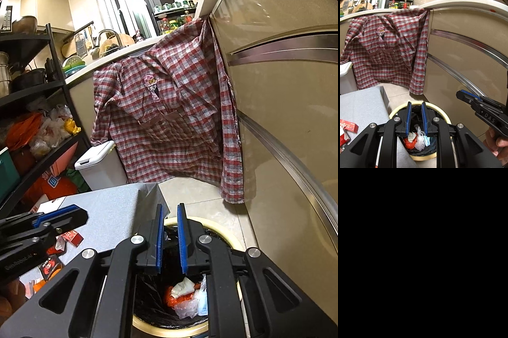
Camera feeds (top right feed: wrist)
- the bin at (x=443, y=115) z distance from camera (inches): 13.8
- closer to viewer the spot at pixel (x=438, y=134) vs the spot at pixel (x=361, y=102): spot at pixel (x=438, y=134)
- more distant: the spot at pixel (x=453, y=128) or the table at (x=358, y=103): table at (x=358, y=103)
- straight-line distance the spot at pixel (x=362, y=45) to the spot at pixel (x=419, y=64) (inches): 21.7
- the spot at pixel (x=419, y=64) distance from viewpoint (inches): 22.9
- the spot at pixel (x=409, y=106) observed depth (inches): 4.1
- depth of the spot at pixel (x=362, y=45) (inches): 19.3
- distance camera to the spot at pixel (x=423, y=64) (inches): 22.5
